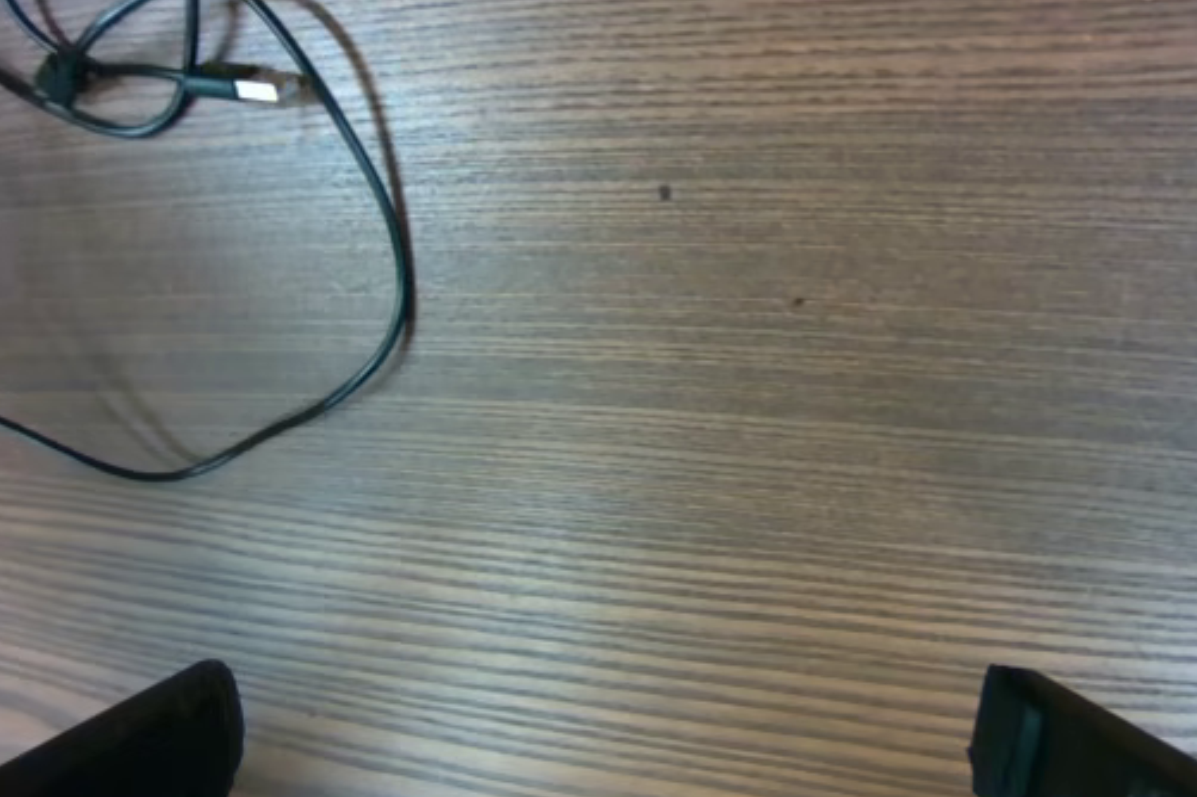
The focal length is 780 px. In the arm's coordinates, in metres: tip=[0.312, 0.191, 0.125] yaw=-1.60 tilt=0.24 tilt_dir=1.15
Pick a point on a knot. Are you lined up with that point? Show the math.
Knot: at (65, 72)
Where the gripper would land: (732, 389)
Error right in the picture ≈ -0.206 m
Error up in the picture ≈ 0.087 m
Picture right, in the arm's axes = (cos(yaw), sin(yaw)) = (cos(-1.60), sin(-1.60)) = (-0.029, -1.000)
Picture up, in the arm's axes = (-sin(yaw), cos(yaw)) = (1.000, -0.029)
Move = error right × picture right + error up × picture up = -0.206 × (-0.029, -1.000) + 0.087 × (1.000, -0.029) = (0.093, 0.203) m
New position = tip + move = (0.312, 0.191) + (0.093, 0.203) = (0.405, 0.394) m
Distance to move = √(0.093² + 0.203²) = 0.223 m
Lined up (within 0.02 m)? 0.223 ≥ 0.02, so no
